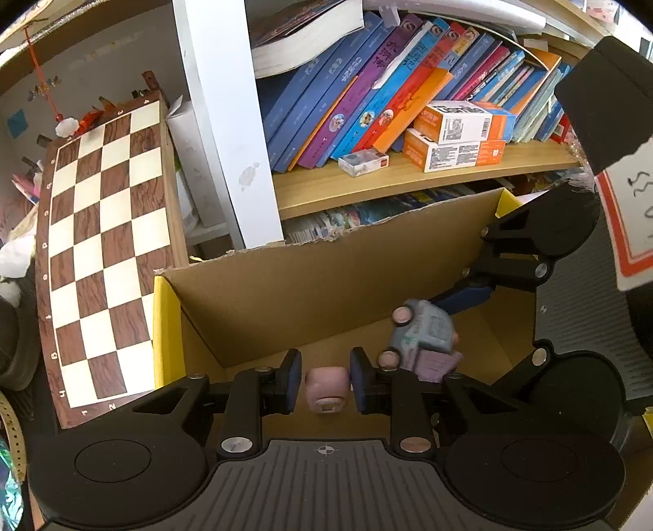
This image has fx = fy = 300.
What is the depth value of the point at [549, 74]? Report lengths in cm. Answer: About 33.2 centimeters.
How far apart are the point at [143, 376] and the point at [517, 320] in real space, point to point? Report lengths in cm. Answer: Around 28.4 centimeters, point to point.
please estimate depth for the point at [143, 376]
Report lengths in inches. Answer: 6.8 inches.
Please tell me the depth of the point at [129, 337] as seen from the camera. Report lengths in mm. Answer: The camera is 178 millimeters from the point at [129, 337].
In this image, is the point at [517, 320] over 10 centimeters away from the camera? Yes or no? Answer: Yes
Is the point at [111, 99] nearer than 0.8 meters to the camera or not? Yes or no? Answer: Yes
